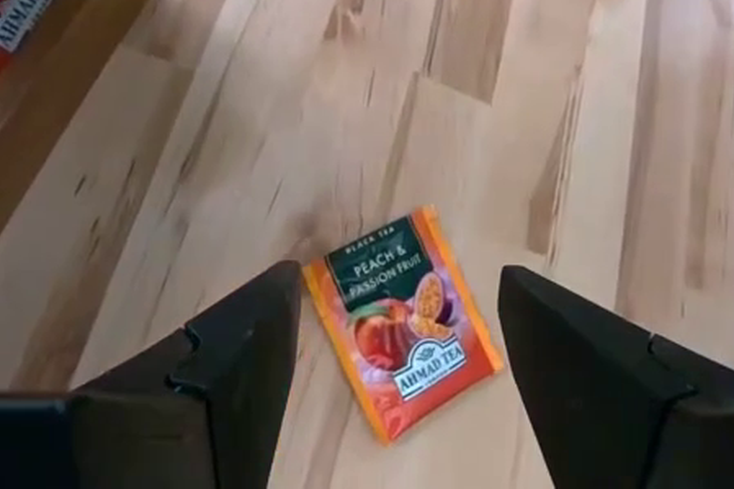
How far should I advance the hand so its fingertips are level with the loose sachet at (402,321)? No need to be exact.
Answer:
0.09 m
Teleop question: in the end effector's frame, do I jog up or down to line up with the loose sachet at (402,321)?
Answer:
down
